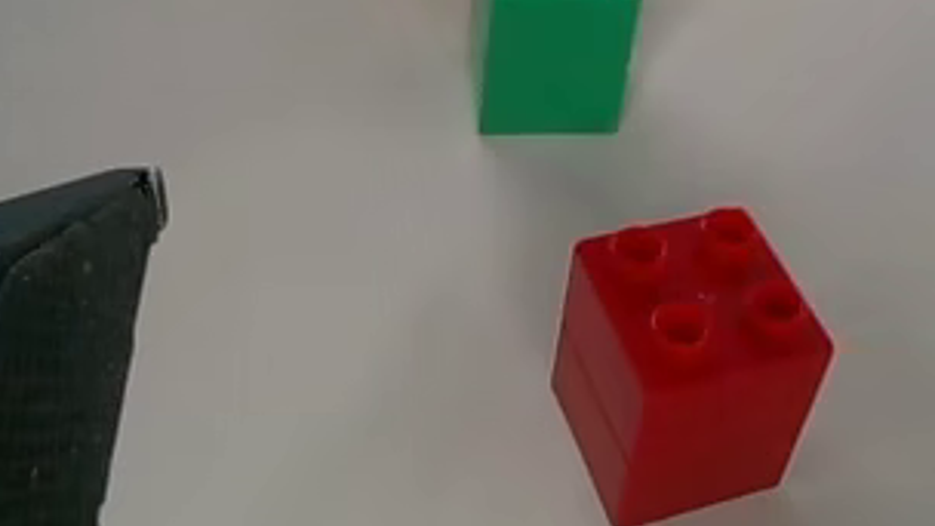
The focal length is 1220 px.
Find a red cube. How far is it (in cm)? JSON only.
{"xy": [693, 358], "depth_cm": 17.9}
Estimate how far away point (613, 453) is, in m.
0.194
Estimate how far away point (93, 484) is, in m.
0.086
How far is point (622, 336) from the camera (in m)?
0.183
